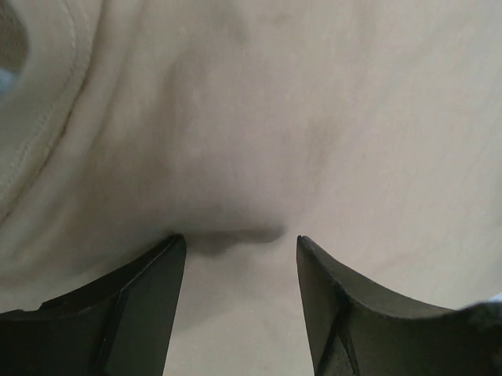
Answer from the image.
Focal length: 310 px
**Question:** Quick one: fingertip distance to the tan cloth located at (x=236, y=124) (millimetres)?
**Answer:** Approx. 55 mm

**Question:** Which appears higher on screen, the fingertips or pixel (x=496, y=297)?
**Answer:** The fingertips

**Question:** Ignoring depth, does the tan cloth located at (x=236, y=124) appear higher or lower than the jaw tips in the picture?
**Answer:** Higher

